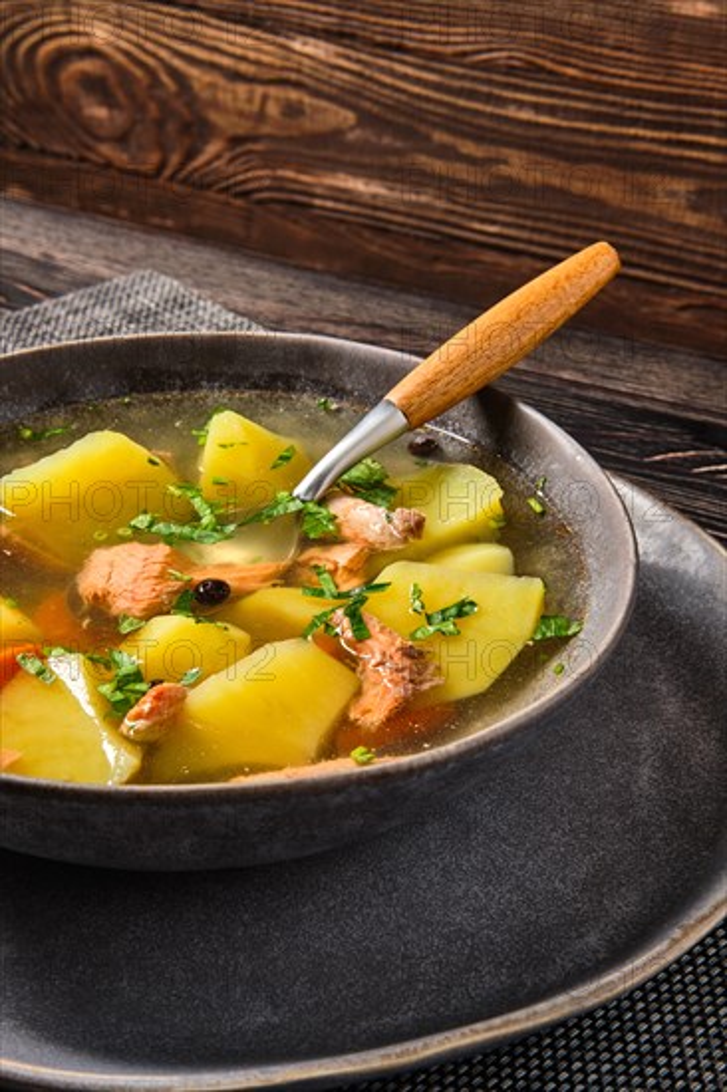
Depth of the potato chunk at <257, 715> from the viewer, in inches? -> 22.3
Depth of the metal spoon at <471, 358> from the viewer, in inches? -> 26.7
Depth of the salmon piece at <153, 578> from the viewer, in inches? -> 24.4
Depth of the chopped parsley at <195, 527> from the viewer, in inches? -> 25.8
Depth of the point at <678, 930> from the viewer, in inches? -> 21.5
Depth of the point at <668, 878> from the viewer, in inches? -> 22.5
